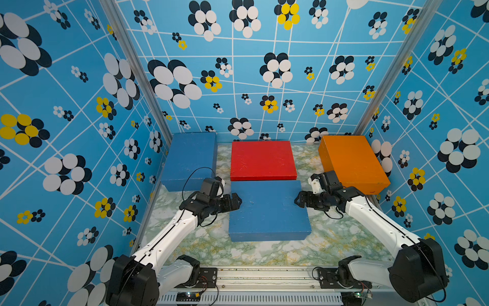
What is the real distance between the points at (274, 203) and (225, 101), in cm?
61.2
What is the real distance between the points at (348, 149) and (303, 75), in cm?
47.0
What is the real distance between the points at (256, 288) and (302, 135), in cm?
88.8
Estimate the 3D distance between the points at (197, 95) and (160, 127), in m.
0.316
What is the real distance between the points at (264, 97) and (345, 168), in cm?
56.4
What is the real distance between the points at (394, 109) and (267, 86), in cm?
62.0
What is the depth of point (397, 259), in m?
0.420
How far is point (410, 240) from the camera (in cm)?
43.4
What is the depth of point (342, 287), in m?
0.725
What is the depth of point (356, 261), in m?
0.627
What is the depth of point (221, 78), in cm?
93.1
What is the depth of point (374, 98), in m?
0.989
